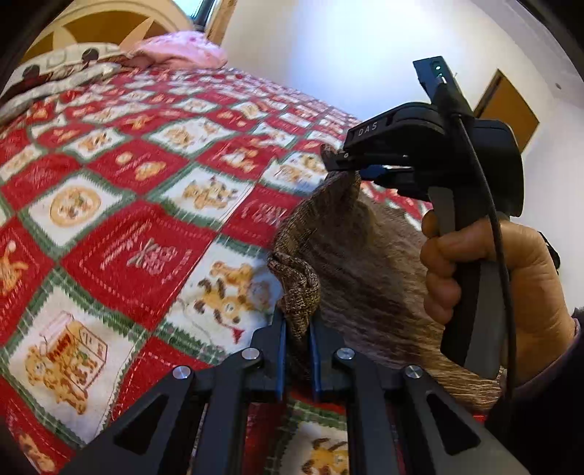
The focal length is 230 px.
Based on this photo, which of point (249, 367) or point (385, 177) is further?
point (385, 177)

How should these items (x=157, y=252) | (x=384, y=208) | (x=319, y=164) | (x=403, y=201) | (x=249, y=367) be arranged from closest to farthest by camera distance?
(x=249, y=367) → (x=157, y=252) → (x=384, y=208) → (x=319, y=164) → (x=403, y=201)

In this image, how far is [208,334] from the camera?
0.12 m

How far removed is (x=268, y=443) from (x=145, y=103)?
0.54m

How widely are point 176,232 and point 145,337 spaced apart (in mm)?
87

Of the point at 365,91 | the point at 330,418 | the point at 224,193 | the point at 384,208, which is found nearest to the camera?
the point at 330,418

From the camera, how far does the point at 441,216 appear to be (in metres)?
0.11

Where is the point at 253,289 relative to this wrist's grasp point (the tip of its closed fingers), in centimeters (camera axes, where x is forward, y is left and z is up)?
(1.8, 2.7, 0.9)

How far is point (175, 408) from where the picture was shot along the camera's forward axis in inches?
1.81

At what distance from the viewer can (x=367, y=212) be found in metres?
0.24

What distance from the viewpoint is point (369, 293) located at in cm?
16.4

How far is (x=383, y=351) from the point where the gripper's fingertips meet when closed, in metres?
0.07

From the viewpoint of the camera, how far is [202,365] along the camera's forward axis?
0.338ft

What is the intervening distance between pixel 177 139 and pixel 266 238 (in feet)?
0.68

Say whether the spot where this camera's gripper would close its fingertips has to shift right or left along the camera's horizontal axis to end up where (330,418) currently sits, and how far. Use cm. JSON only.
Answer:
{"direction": "right", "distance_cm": 2.1}

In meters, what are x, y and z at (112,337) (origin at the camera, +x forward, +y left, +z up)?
(0.088, 0.101, -0.048)

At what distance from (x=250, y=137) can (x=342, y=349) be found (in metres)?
0.35

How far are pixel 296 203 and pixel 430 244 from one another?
0.514 ft

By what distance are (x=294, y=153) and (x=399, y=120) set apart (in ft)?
0.88

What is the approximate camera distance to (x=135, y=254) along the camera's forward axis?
0.13 metres

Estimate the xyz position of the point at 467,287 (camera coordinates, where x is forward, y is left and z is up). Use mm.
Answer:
(93, -92, -18)

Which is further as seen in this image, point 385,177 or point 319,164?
point 319,164

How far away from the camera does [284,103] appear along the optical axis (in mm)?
631

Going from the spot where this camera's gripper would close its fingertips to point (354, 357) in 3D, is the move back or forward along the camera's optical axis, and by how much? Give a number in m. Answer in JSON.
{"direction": "back", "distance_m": 0.056}

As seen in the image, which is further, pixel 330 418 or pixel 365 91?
pixel 365 91

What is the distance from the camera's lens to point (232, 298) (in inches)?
5.46

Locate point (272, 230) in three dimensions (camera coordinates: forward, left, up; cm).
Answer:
(19.8, 1.9, 1.9)
